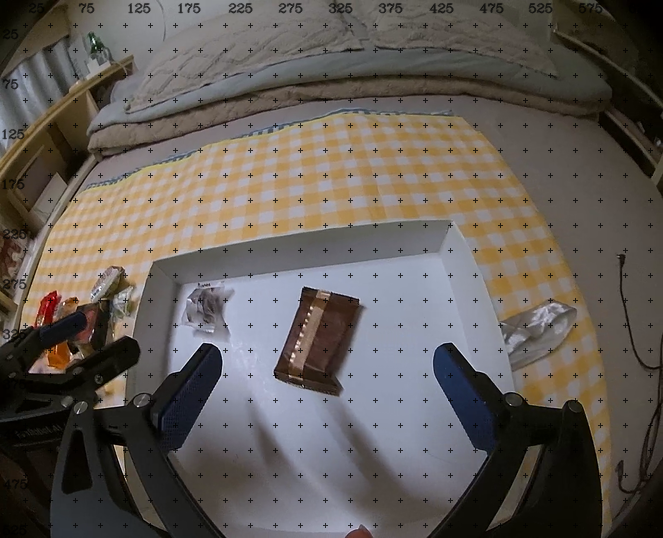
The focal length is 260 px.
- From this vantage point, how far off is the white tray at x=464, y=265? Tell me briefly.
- That's 20.7 centimetres.
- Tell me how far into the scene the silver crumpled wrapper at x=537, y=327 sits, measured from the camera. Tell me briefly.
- About 18.1 centimetres from the camera.
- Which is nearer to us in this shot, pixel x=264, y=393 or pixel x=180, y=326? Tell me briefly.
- Should be pixel x=264, y=393.
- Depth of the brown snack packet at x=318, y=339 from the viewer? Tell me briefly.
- 21.1 centimetres from the camera.
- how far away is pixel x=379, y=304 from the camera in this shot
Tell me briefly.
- 23.2 centimetres, roughly.
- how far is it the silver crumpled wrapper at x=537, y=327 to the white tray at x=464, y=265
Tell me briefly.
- That's roughly 10.3 centimetres.
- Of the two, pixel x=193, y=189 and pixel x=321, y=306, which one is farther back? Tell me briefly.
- Pixel x=193, y=189 lies farther out.
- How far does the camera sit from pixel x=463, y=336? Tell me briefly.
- I'd estimate 20.5 centimetres.
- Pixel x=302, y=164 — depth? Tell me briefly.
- 35.2 centimetres, roughly.
